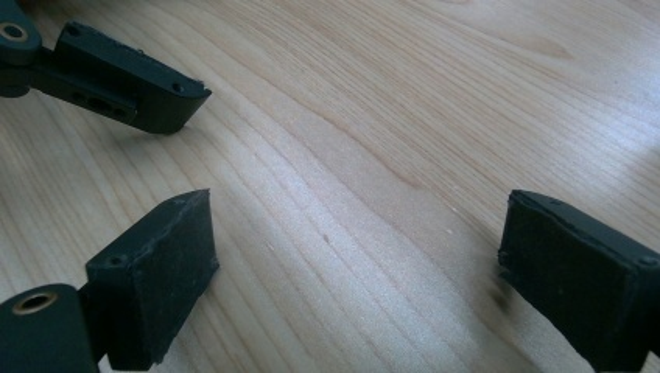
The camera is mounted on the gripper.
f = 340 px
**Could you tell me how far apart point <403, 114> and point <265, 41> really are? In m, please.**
Roughly 0.07 m.

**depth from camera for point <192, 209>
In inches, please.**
Roughly 3 in.

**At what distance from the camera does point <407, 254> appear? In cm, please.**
Roughly 10 cm.

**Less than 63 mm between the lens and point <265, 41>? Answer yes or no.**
No.

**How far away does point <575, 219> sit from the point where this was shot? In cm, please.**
Roughly 7 cm.

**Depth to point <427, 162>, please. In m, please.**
Roughly 0.12 m.

